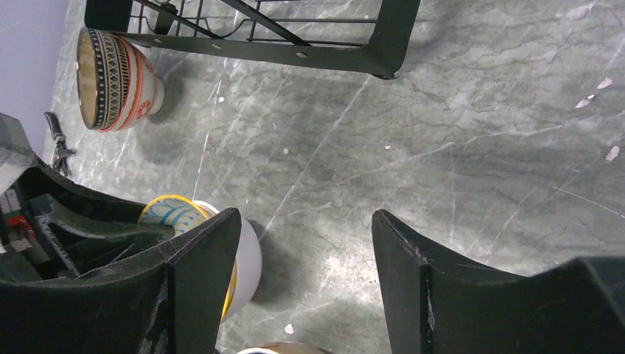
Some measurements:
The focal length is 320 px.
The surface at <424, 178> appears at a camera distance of 22.7 cm.
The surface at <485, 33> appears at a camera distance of 21.0 cm.
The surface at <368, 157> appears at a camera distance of 25.1 cm.
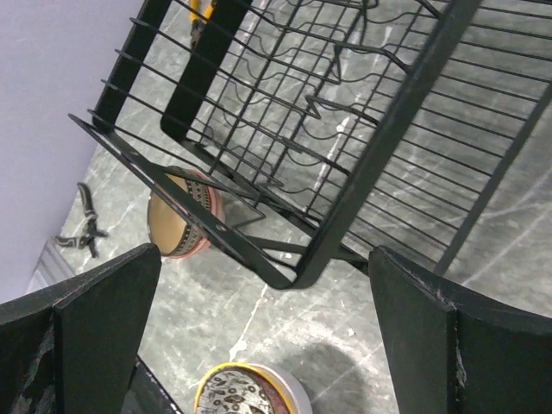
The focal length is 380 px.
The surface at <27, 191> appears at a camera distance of 71.0 cm.
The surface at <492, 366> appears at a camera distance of 6.3 cm.
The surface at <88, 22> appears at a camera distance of 66.9 cm.
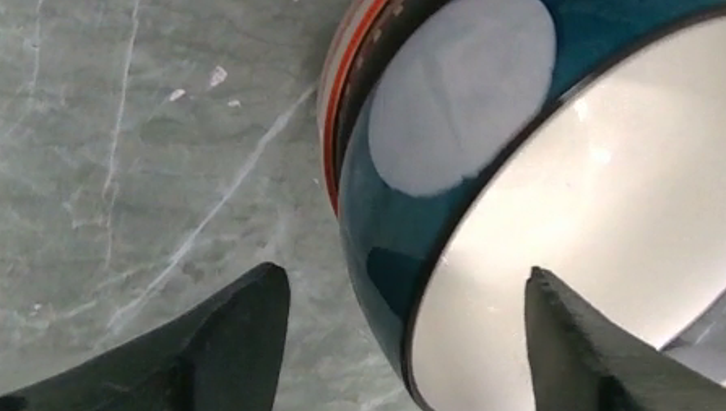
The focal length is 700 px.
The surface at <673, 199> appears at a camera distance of 16.9 cm.
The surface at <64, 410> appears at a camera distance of 7.6 cm.
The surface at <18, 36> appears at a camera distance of 19.2 cm.
